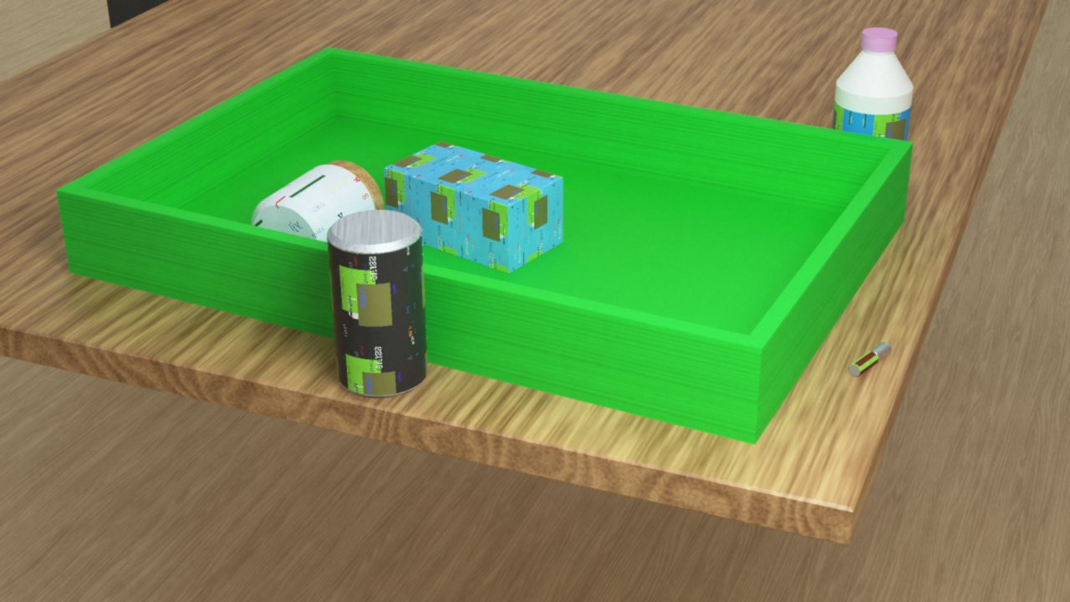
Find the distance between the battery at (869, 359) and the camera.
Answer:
Approximately 1.13 m.
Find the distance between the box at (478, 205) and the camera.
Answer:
Approximately 1.26 m.
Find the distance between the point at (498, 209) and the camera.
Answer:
Approximately 1.25 m.
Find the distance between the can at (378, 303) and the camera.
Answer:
Approximately 1.06 m.
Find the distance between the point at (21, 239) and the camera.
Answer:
Approximately 1.34 m.
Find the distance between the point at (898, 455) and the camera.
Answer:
Approximately 2.17 m.
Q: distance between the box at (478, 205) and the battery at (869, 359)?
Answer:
Approximately 0.34 m.
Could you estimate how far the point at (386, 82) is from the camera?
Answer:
Approximately 1.53 m.
